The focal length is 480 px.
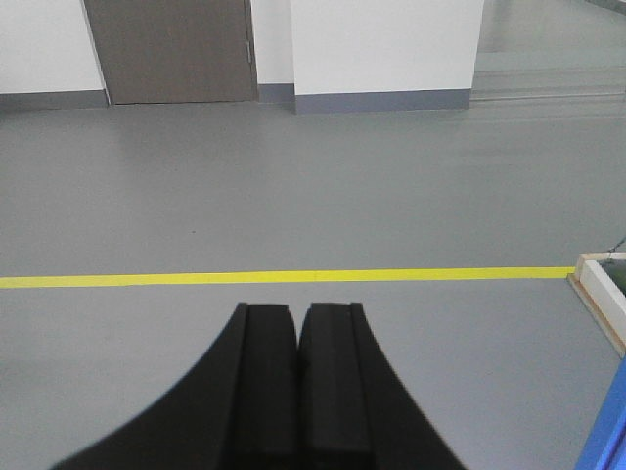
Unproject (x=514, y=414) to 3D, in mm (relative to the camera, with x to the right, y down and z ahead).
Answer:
(473, 445, 1070)

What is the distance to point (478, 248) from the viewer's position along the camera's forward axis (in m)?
1.581

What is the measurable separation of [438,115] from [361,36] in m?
0.573

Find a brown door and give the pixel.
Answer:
(171, 49)

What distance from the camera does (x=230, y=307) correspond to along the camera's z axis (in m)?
1.368

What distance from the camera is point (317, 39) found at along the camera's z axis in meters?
2.498

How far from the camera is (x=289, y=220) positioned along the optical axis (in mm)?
1781

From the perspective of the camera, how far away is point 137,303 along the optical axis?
1439 mm

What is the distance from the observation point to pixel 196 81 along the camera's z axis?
2882 mm

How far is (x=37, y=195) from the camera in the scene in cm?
205.5

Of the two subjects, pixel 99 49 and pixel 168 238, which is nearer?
pixel 168 238

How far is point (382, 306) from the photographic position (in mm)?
1370

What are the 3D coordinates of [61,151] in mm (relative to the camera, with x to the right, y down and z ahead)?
(-1195, -307, 2435)

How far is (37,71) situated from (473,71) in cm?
247.8

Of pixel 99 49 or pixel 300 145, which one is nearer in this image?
pixel 300 145

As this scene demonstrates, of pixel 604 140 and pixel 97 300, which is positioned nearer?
pixel 97 300

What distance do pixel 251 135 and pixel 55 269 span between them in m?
1.188

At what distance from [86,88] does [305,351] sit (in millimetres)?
3164
